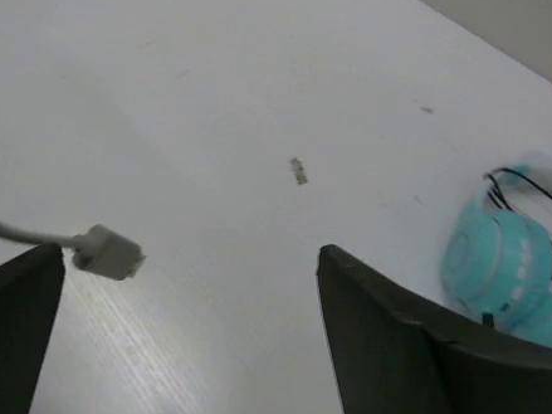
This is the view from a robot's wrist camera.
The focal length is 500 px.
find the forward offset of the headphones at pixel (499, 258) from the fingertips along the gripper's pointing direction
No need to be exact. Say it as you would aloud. Eleven centimetres.
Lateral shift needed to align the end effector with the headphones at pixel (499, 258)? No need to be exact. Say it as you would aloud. Twenty-two centimetres right.
